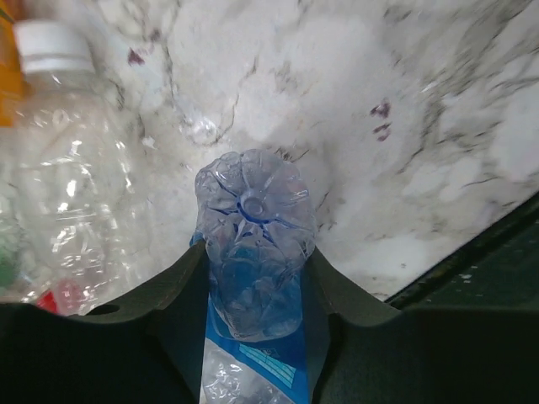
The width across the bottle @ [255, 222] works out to 0.041m.
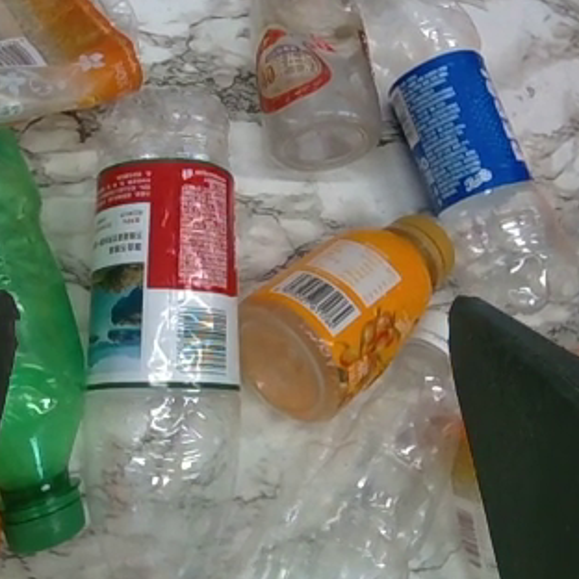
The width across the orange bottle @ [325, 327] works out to 0.057m.
